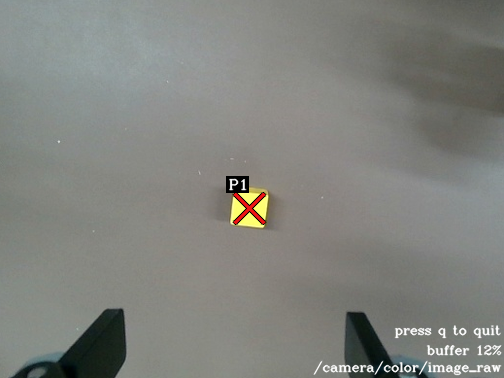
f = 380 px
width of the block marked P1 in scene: 52 mm
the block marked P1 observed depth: 531 mm
